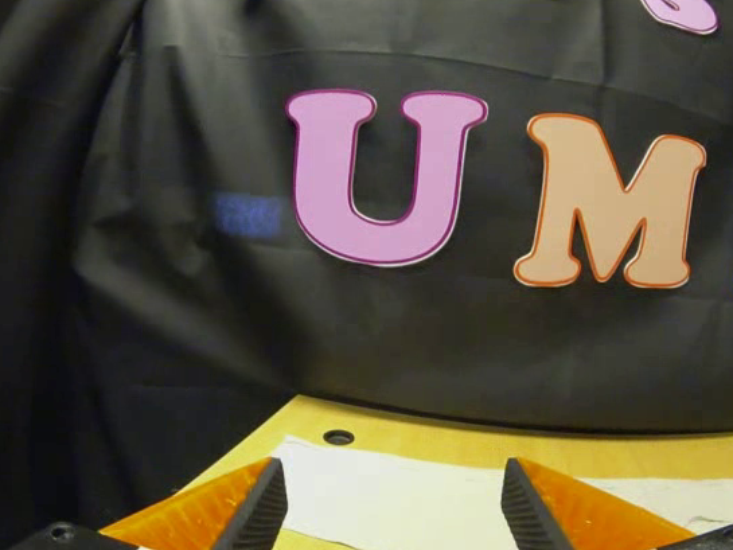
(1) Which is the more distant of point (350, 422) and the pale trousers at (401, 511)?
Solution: Point (350, 422), it's more distant.
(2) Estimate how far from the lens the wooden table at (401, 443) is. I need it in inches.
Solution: I'd estimate 24.3 in.
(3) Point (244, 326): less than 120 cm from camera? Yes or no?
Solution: Yes.
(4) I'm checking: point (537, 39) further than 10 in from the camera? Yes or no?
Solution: Yes.
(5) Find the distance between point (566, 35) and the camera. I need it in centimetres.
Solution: Depth: 54.5 cm.
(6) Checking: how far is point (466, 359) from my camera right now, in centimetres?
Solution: I'd estimate 65.8 cm.
